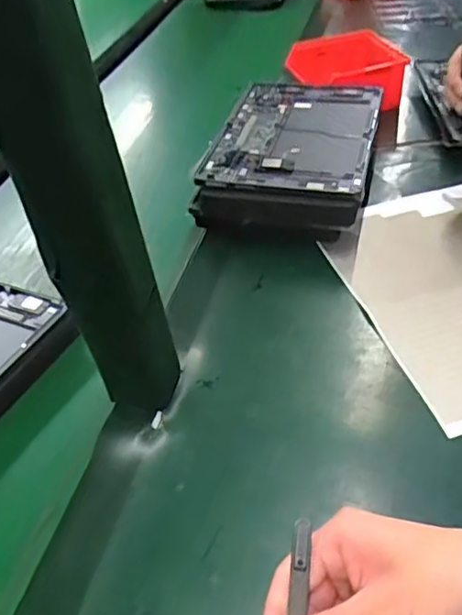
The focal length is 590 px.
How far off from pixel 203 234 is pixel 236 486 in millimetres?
284

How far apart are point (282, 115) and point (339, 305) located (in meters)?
0.281

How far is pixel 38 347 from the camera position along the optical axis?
475 mm

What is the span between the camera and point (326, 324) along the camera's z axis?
1.676 feet

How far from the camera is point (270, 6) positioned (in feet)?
3.783

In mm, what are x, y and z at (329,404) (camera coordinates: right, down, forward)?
(77, 76, 453)

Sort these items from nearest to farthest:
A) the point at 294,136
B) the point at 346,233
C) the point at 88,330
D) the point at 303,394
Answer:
1. the point at 88,330
2. the point at 303,394
3. the point at 346,233
4. the point at 294,136

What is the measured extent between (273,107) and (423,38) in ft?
1.774

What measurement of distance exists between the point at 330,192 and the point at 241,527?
0.325m

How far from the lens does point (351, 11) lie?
3.690 feet

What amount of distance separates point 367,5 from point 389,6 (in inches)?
1.69

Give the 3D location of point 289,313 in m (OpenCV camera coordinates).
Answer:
(0.052, 0.006, 0.522)

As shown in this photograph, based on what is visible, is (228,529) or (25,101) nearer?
(25,101)

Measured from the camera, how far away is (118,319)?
0.392 m

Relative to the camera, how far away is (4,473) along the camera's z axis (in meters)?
0.466

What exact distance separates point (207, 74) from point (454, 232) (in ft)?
2.700

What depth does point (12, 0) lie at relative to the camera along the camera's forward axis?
267mm

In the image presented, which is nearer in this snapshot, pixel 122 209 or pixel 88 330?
pixel 122 209

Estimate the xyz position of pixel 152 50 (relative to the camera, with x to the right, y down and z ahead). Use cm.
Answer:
(-16.1, -53.6, 129.4)

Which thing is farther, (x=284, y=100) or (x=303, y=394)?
(x=284, y=100)

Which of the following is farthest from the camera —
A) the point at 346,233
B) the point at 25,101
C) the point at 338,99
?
the point at 338,99

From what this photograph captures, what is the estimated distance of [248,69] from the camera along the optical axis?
47.27 inches

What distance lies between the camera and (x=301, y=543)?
299 millimetres
